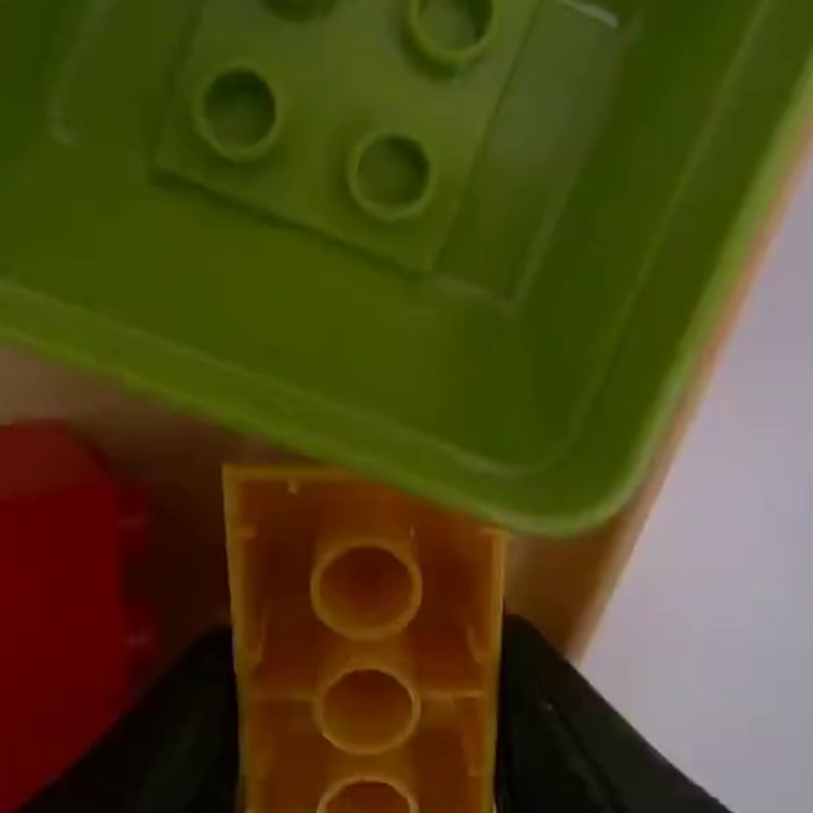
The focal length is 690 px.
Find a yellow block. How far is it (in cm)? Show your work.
Pixel: (367, 645)
Edge pixels: (234, 646), (500, 646)
Apparent size = 500 - 234 = 266 px
True size ~ 3.1 cm
Distance = focal length * true size / apparent size = 690 * 3.1 / 266 = 8.0 cm
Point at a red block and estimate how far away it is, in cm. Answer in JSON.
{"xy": [16, 615], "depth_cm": 7.7}
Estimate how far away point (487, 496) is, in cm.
5.1
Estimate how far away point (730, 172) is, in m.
0.05
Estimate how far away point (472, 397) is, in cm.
6.4
